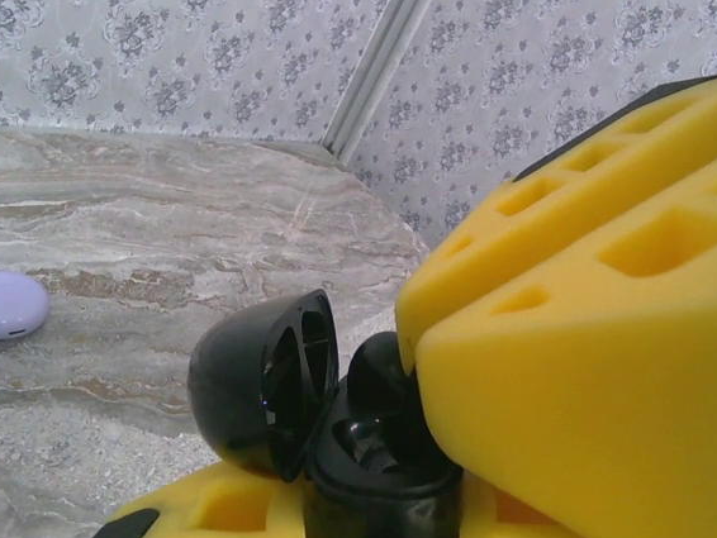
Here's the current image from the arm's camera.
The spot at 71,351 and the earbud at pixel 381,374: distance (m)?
0.31
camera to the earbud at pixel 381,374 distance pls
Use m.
0.08
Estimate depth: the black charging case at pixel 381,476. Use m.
0.06
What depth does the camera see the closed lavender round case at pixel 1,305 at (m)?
0.31
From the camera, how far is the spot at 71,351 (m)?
0.33
